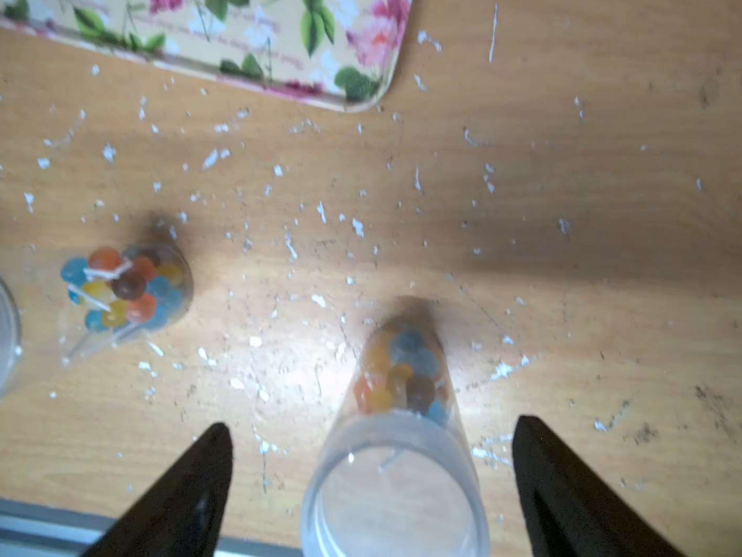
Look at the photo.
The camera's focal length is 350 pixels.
The end effector points straight at the flowered tray at 274,9 after shifting 2.3 in to the left and 4.3 in up.
Only counting the approach direction, the flowered tray at 274,9 is forward of the fingertip plane by 7.5 in.
